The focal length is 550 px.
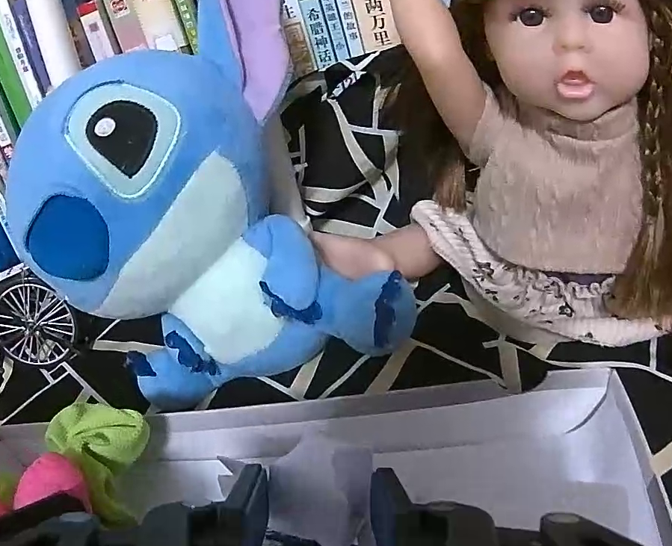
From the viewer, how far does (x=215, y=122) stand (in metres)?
0.23

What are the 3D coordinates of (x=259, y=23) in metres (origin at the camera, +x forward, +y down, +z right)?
(0.245, -0.120, -0.035)

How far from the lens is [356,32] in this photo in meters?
0.31

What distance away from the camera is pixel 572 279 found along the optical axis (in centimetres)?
24.8

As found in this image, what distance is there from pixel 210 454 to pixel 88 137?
144 millimetres

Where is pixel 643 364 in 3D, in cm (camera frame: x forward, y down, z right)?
(23.3, 3.9, 14.6)

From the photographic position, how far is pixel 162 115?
0.21m

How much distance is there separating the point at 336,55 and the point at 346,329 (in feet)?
0.57

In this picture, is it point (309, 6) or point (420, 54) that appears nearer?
point (420, 54)

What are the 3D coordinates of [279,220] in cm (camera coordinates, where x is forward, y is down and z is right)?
(25.9, -2.5, -2.6)

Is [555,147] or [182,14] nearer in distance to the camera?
[555,147]

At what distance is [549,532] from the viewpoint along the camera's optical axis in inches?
3.09

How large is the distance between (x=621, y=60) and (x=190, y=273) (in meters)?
0.20

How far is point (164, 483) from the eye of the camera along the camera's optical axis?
22.1 centimetres

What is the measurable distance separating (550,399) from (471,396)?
3.2cm

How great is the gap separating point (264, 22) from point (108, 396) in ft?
0.74

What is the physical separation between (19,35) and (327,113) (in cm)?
20.9

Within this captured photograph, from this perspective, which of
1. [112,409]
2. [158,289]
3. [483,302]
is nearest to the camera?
[112,409]

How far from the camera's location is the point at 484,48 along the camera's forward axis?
21.5 cm

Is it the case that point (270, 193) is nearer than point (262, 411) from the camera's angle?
No

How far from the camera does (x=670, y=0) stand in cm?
17.2

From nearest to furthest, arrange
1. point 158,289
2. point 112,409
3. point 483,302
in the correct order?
point 112,409 < point 158,289 < point 483,302

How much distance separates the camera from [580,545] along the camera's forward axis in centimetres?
7.2
